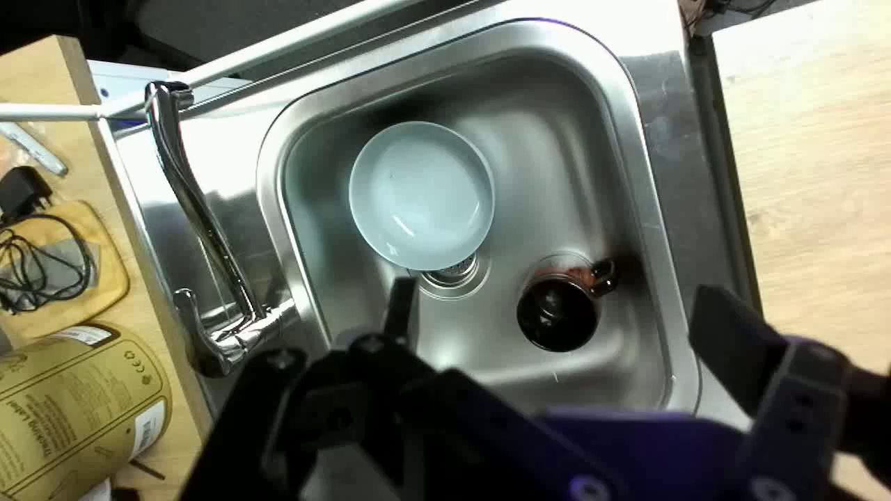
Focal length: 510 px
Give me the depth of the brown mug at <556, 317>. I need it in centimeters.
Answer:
57.6 cm
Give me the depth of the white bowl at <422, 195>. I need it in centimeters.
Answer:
65.8 cm
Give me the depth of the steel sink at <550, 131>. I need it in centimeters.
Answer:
60.7 cm
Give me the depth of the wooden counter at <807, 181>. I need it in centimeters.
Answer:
45.3 cm
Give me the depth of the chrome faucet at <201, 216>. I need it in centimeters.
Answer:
46.5 cm
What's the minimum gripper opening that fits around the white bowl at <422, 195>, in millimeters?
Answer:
184 mm
